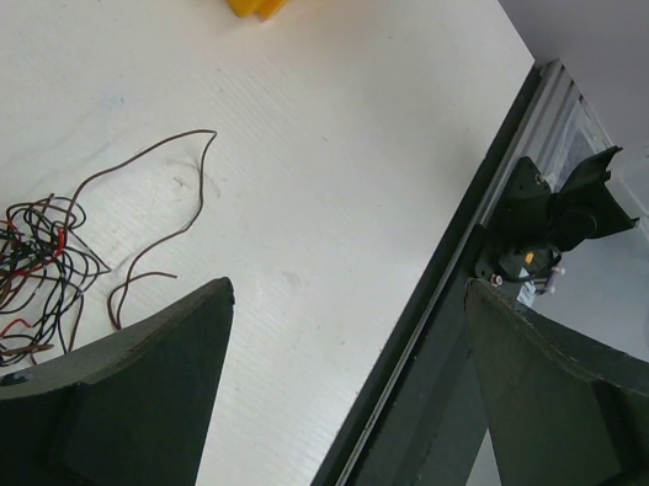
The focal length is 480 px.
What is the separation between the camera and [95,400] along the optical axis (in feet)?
0.240

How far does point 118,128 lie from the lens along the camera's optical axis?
0.339m

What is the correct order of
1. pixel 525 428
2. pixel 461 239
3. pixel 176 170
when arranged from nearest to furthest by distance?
pixel 525 428
pixel 176 170
pixel 461 239

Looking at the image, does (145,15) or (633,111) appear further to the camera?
(633,111)

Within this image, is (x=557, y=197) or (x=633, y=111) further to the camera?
(x=633, y=111)

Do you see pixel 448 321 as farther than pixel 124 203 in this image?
Yes

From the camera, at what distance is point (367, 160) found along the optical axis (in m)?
0.466

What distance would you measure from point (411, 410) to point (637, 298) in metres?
0.520

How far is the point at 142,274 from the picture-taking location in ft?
1.101

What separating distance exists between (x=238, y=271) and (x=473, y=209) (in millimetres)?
303

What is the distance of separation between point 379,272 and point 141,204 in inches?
8.69

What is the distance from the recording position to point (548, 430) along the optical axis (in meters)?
0.085

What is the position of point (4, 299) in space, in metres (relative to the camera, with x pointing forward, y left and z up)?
(0.291, 0.187, -0.033)

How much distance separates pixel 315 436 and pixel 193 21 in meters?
0.346

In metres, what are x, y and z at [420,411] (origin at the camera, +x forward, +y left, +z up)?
(0.463, -0.093, -0.162)

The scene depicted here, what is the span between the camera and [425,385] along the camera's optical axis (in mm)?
471

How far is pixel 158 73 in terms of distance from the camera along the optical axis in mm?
359

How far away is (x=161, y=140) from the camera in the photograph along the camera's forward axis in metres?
0.355

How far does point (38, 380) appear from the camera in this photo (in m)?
0.075

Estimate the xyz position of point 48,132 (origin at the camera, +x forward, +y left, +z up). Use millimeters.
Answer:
(315, 175, 71)

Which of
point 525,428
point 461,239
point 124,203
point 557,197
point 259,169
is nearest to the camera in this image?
point 525,428

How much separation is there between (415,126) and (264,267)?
237 mm
